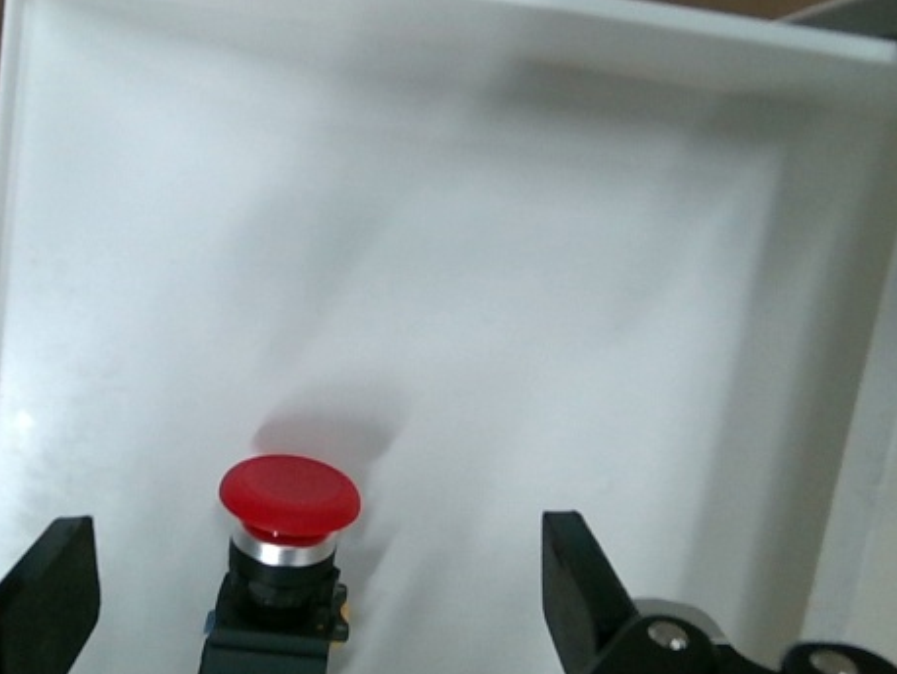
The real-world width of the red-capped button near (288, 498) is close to 3.7 centimetres.
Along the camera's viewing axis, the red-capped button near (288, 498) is 20.0 centimetres out.
